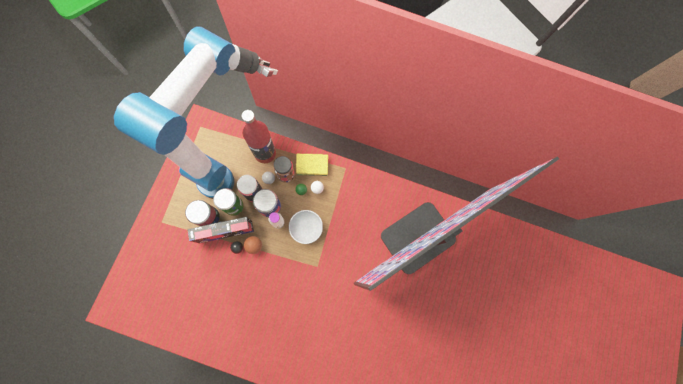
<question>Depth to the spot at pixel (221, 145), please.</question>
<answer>1.212m</answer>
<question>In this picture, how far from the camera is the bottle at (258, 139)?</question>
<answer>1.011m</answer>
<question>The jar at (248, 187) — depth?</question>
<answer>1.051m</answer>
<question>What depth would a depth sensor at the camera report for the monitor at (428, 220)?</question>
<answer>1.188m</answer>
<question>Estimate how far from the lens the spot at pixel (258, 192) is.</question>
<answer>1.071m</answer>
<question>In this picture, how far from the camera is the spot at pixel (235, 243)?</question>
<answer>1.105m</answer>
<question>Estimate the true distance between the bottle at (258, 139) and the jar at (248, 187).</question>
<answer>0.149m</answer>
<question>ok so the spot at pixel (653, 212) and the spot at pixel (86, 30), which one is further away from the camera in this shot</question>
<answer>The spot at pixel (653, 212)</answer>
